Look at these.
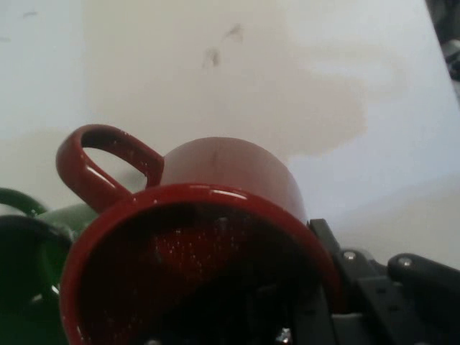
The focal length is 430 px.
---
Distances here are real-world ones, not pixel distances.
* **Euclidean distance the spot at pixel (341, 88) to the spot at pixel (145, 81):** 0.124 metres.
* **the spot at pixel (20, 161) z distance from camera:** 0.302 metres.
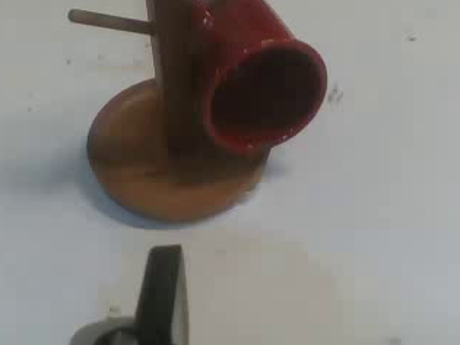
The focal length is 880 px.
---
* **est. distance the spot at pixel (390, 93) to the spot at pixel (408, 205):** 0.121 metres.
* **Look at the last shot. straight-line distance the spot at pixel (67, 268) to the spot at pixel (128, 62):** 0.223 metres.
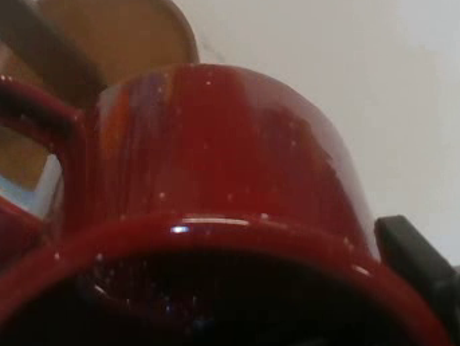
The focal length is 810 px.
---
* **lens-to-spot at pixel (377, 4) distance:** 0.487 metres.
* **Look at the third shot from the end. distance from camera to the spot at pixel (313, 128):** 0.266 metres.
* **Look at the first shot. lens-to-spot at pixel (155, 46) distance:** 0.282 metres.
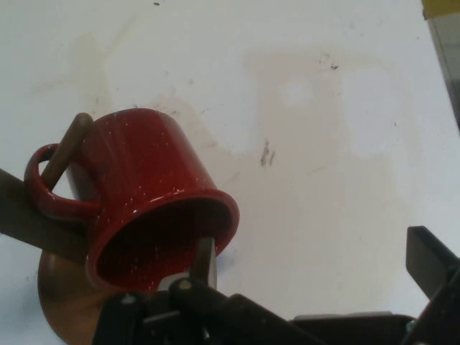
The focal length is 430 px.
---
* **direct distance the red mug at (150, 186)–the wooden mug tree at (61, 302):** 0.171 metres.
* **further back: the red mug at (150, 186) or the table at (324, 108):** The table.
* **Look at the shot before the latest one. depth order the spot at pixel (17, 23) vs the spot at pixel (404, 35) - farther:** The spot at pixel (404, 35).
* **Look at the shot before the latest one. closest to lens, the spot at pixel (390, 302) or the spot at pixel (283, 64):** The spot at pixel (390, 302).
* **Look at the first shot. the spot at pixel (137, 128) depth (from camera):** 0.287 metres.
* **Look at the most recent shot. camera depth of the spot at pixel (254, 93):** 0.411 metres.
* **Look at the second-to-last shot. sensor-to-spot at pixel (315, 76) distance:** 0.482 metres.
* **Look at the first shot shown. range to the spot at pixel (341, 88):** 0.261 metres.
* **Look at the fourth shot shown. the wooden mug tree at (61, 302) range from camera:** 0.354 metres.
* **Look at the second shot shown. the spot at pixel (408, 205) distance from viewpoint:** 0.690 metres.
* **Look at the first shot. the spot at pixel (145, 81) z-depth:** 0.285 metres.
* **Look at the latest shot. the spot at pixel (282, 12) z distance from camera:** 0.442 metres.
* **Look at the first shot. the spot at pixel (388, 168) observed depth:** 0.261 metres.
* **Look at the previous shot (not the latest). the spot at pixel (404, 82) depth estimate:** 0.467 metres.
